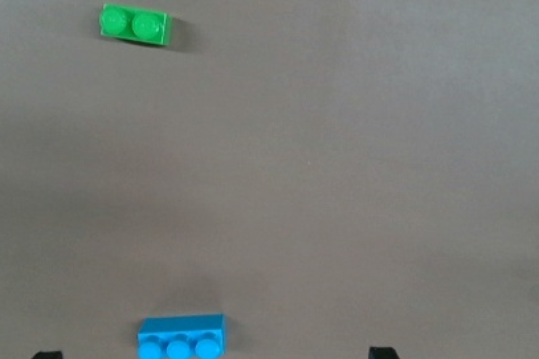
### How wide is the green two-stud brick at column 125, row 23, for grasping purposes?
about 0.031 m

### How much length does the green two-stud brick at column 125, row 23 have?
about 0.069 m

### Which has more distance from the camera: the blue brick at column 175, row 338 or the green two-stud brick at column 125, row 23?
the blue brick

